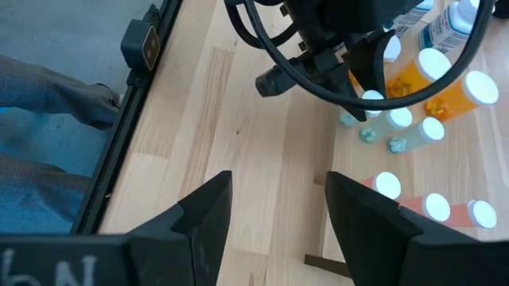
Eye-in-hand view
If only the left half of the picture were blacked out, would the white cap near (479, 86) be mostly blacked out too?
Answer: No.
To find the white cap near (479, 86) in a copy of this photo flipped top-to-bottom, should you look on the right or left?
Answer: Right.
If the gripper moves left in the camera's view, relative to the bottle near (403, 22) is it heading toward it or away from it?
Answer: Away from it.
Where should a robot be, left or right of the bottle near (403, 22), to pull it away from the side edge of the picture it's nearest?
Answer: Left.
